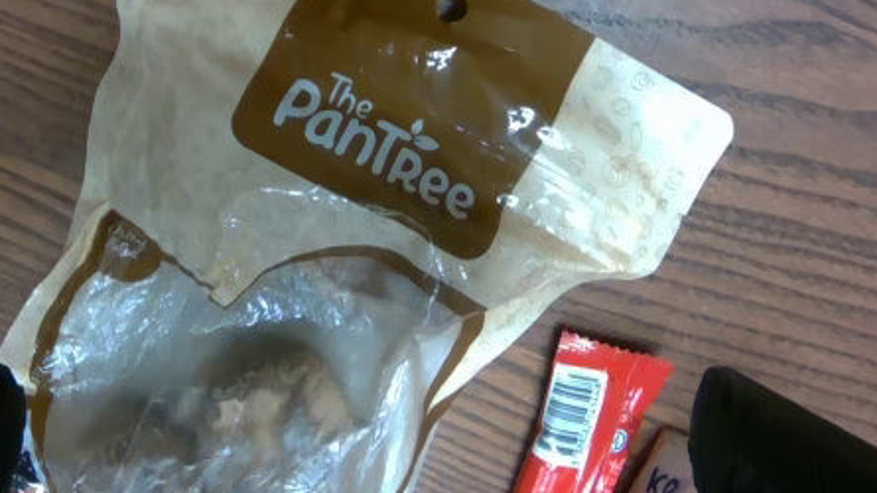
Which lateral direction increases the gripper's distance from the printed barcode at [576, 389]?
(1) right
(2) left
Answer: 2
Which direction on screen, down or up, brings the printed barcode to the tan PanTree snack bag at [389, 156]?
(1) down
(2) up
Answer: 2
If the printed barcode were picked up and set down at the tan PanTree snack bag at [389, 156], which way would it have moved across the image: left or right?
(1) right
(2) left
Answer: 2
